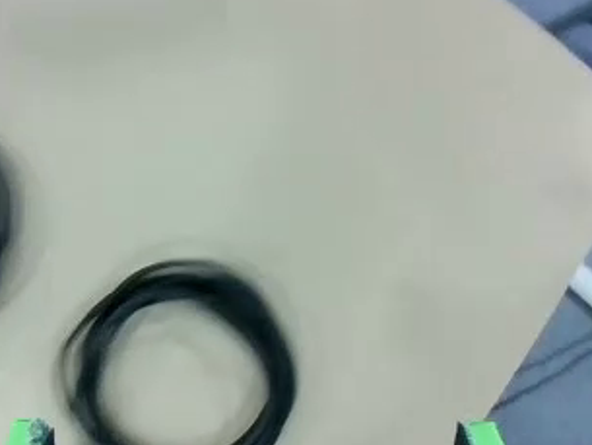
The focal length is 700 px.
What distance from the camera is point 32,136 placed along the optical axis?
1.375ft

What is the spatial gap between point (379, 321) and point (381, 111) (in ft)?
0.44

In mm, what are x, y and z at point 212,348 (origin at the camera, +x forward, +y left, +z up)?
(416, 50, -76)

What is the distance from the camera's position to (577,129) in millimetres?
471

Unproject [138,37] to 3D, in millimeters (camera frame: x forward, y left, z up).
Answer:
(437, 101, 121)

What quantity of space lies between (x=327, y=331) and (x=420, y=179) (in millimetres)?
115

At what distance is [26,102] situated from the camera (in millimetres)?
422

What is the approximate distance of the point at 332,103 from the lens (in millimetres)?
448

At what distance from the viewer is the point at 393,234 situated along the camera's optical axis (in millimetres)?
441

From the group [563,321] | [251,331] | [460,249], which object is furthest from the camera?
[563,321]

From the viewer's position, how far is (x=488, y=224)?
451mm

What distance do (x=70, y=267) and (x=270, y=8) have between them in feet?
0.70

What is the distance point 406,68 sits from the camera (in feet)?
1.50

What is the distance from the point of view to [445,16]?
1.535 ft

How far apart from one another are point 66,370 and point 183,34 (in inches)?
8.93

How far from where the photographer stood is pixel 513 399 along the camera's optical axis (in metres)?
1.34

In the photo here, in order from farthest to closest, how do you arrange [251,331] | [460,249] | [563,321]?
1. [563,321]
2. [460,249]
3. [251,331]

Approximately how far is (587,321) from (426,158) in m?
1.11

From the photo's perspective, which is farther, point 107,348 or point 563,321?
point 563,321

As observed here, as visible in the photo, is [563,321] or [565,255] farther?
[563,321]

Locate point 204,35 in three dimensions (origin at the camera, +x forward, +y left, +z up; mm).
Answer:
(443, 58, 122)

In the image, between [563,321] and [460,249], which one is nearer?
[460,249]

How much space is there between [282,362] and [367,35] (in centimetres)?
22.1
